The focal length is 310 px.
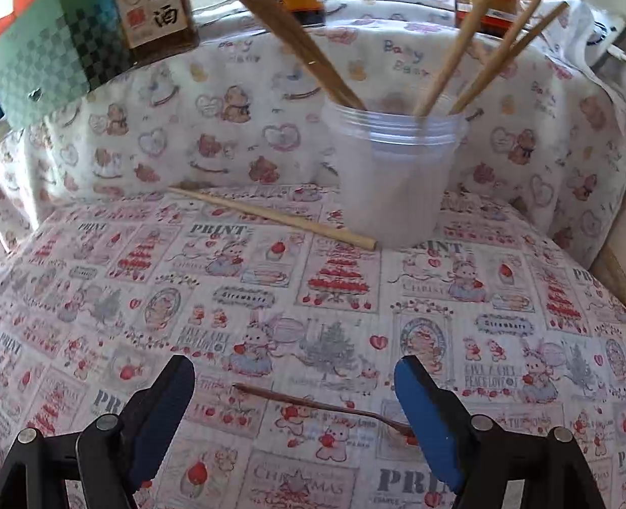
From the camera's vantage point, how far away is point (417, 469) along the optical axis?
0.380 ft

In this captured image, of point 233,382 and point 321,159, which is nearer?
point 233,382

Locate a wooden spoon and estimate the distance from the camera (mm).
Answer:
[321, 408], 145 mm

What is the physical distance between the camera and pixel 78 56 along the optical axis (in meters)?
0.179

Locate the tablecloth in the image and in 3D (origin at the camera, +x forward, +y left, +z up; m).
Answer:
(245, 289), at (0.208, 0.046, -0.024)

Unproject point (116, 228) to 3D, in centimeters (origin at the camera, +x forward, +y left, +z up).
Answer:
(28.0, 20.7, 3.0)

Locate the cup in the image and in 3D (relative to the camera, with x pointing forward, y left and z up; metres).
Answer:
[396,173], at (0.180, -0.051, 0.050)

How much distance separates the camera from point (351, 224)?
23.7cm

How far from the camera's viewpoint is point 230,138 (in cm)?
26.9

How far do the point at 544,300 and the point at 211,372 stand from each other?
0.764 ft

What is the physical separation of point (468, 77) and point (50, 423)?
40.2 centimetres

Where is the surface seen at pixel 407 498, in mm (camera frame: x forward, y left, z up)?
(106, -47, -112)

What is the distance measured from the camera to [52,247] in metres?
0.275

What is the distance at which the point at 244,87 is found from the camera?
0.756 feet

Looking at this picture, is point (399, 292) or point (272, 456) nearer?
point (272, 456)

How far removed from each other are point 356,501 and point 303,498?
2.5 cm

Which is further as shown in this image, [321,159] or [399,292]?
[321,159]

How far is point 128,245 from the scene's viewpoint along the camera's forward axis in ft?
0.843

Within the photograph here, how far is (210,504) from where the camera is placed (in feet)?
0.352

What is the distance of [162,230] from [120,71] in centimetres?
18.6
